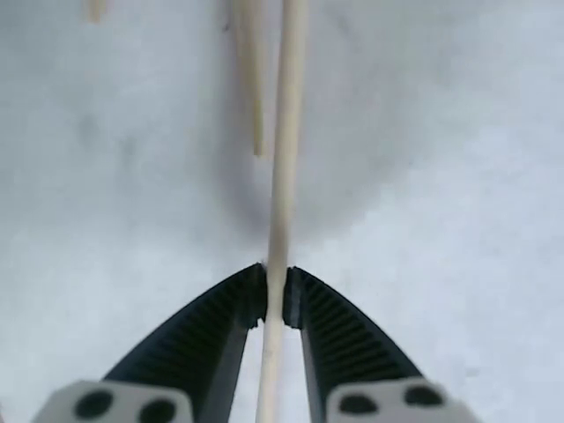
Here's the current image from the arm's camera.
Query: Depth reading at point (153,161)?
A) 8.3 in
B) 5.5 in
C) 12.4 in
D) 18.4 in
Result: B) 5.5 in
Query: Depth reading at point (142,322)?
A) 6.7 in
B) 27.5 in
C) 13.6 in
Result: A) 6.7 in
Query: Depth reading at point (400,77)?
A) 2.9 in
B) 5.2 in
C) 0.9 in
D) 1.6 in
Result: B) 5.2 in
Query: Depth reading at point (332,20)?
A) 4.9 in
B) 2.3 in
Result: A) 4.9 in
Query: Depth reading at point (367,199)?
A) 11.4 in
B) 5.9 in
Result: B) 5.9 in
